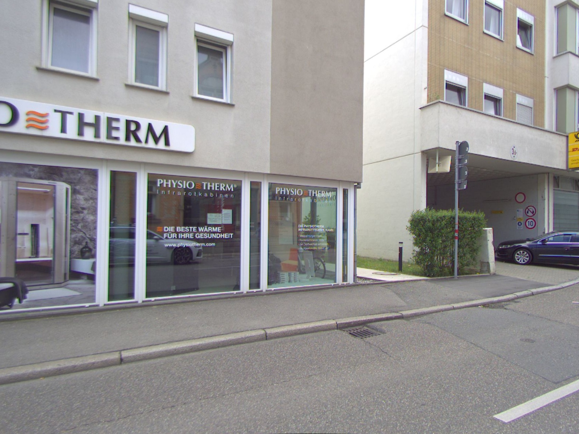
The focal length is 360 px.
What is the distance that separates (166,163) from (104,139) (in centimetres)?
110

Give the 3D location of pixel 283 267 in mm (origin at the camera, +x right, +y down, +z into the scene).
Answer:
(-139, 1286, 9509)

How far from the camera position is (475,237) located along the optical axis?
10.9 m

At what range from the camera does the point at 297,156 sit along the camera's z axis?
8174 mm

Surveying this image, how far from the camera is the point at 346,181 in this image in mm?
9059

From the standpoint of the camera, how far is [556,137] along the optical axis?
630 inches

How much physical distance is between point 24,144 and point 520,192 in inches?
800

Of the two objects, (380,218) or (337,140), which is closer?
(337,140)

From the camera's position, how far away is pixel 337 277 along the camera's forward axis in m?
8.90

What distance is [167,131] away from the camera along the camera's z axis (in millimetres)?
6865

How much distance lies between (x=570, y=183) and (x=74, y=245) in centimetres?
2259

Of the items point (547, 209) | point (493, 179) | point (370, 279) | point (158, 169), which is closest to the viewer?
point (158, 169)

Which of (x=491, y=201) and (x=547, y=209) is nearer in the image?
(x=547, y=209)

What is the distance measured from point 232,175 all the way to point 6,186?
3.75 metres

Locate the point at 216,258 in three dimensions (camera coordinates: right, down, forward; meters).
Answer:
(-3.02, 1.67, 15.17)

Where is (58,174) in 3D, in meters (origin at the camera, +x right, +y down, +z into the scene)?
(-3.92, -0.70, 6.37)

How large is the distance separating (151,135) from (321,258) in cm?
508

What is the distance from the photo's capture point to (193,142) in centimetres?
718

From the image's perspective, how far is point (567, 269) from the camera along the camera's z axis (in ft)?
38.6

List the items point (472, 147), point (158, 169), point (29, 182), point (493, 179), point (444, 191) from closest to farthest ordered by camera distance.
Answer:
point (29, 182), point (158, 169), point (472, 147), point (493, 179), point (444, 191)

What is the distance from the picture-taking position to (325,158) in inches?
335

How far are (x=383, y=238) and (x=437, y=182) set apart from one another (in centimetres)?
1036
